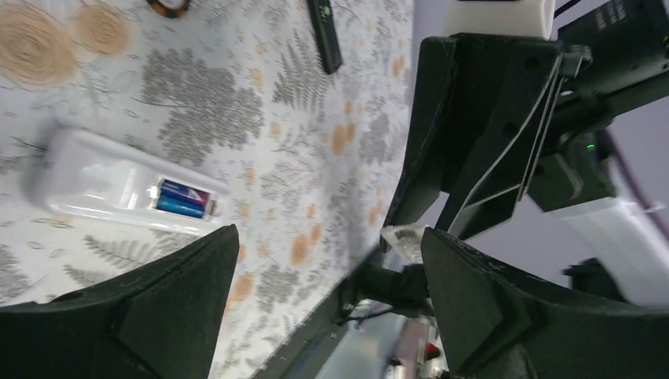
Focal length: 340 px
camera to the point at (580, 106) distance pls
Report lengths in inches.
9.7 in.
Which is nearest the camera out of the point at (389, 109) and the point at (573, 56)?
The point at (573, 56).
i need the depth for the point at (365, 42)
Report lengths in inches.
21.4 in.
Distance of the point at (237, 115) from the lens? Report lengths in inches.
12.3 in.
I want to know how far the point at (60, 88) is from the camera. Report lengths in inches.
7.4 in.
